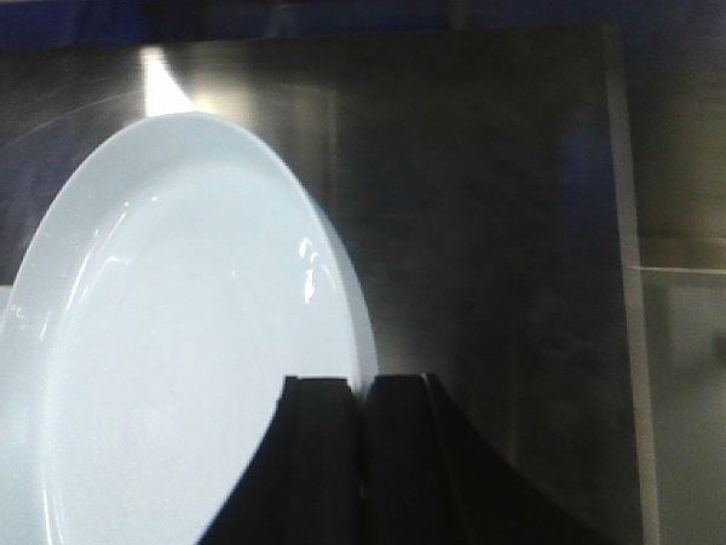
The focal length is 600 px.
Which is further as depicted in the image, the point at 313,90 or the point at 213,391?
the point at 313,90

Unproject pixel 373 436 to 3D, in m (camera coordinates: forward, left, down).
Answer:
(0.097, -0.002, 0.026)

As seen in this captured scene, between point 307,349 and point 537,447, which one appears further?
point 537,447

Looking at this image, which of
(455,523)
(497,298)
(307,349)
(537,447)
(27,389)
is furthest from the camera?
(497,298)

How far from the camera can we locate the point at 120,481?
0.649ft

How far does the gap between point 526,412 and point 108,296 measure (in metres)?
0.18

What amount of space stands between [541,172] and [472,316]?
0.281 feet

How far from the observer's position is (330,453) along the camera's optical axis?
0.09 metres

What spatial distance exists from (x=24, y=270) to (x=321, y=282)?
0.432ft

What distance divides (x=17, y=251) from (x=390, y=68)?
24.2 cm

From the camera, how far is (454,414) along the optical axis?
0.333 feet

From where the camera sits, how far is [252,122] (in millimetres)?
357

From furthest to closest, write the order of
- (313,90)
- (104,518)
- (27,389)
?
(313,90) > (27,389) > (104,518)

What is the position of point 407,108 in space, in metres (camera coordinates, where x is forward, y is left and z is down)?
(0.342, -0.025, -0.093)

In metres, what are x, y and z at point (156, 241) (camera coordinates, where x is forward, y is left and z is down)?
(0.198, 0.068, -0.010)

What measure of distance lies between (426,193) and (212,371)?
0.18m

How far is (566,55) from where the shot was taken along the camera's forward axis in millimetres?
335

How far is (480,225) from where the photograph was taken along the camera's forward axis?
309mm

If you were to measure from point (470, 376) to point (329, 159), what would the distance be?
0.14 m

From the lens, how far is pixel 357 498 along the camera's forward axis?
0.08 m

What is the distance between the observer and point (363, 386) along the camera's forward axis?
0.11 m

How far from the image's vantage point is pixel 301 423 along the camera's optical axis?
100 mm

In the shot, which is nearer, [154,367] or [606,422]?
[154,367]
